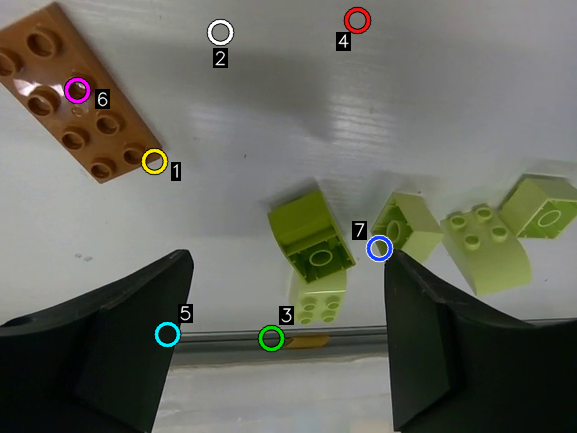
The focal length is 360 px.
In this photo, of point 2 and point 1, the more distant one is point 1.
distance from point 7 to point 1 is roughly 5.2 inches
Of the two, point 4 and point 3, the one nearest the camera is point 4.
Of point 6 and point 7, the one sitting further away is point 7.
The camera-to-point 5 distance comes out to 5.0 inches.
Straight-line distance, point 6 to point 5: 3.7 inches.
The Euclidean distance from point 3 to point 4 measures 9.6 inches.
